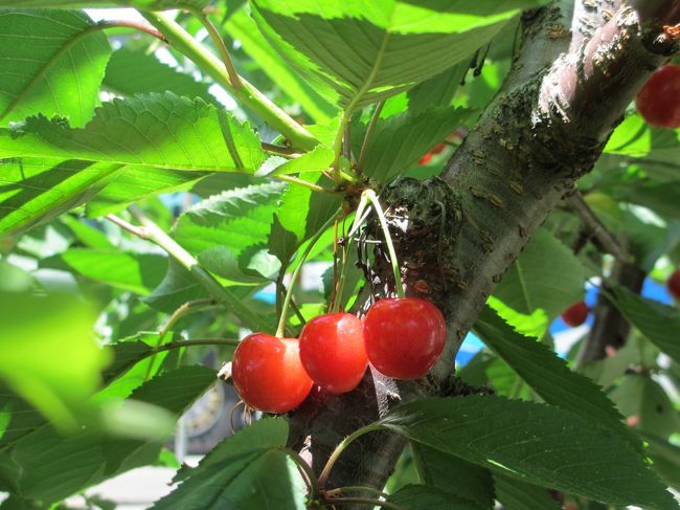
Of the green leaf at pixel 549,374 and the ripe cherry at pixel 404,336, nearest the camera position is the ripe cherry.
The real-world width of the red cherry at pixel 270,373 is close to 22 millimeters.
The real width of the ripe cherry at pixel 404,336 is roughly 20 millimeters.
